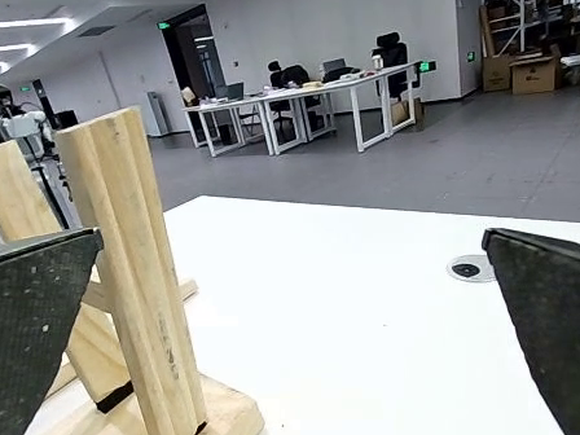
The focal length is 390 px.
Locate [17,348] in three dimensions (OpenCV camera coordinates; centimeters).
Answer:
(-5.1, 2.5, 7.5)

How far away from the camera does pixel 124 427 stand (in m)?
0.286

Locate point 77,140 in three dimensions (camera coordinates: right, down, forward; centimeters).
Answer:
(-10.6, -3.8, 19.7)

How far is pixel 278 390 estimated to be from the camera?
314 mm

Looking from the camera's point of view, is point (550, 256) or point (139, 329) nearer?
point (550, 256)

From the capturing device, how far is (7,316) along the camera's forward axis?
0.071 meters

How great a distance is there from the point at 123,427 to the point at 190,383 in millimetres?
81

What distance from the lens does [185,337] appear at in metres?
0.249

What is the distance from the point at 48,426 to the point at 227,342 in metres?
0.162

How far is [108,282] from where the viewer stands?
22.0 cm

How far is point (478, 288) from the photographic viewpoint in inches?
14.58

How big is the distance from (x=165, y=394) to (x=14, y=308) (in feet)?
0.627

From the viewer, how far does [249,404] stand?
271mm

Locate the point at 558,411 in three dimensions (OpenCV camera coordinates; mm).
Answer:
(48, 35, 70)

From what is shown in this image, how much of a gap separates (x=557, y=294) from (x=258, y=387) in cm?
29.1

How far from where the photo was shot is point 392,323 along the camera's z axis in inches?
13.86

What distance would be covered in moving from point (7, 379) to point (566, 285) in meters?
0.100

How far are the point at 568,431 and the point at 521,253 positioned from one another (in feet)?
0.105

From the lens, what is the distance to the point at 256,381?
12.98 inches
